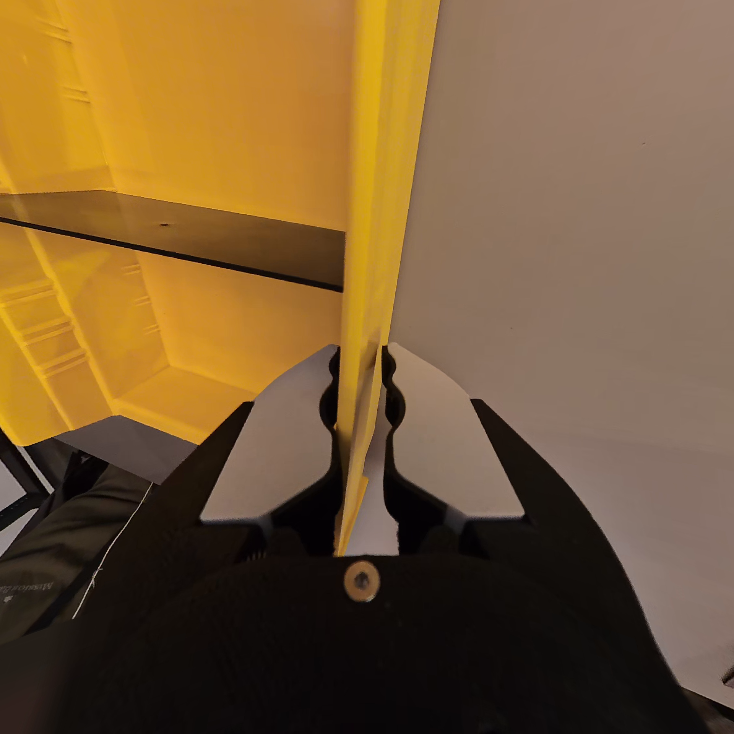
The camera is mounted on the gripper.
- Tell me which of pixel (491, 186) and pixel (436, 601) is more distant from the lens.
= pixel (491, 186)
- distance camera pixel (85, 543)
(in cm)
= 41.4
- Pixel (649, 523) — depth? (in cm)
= 18.7
